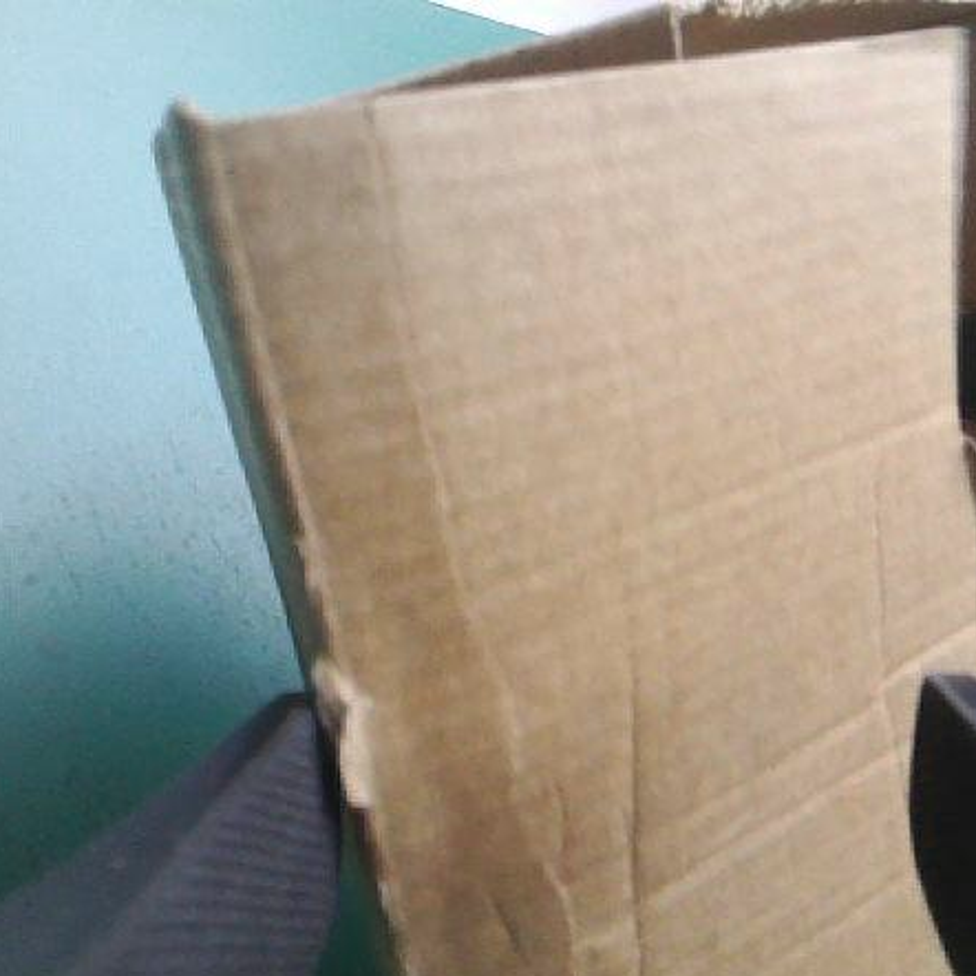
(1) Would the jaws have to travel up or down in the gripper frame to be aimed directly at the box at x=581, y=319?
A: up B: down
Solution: A
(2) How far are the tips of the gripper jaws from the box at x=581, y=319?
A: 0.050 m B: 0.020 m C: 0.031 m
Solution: A
